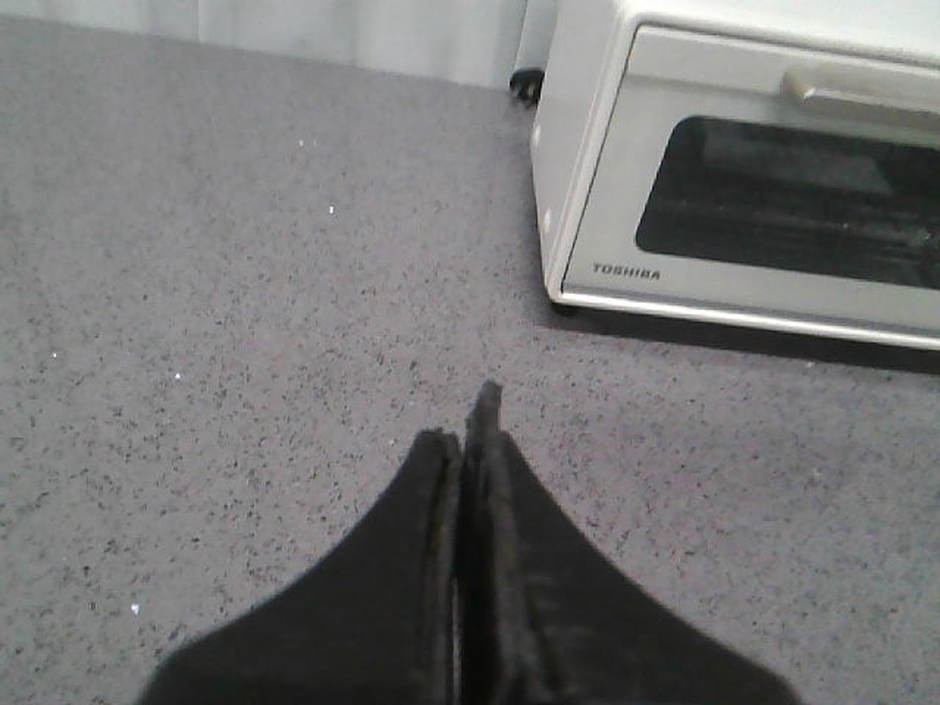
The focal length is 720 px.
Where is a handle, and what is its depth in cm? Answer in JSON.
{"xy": [899, 99], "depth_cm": 33.3}
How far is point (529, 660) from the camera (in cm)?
6.3
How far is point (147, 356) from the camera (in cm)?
39.2
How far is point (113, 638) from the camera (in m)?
0.279
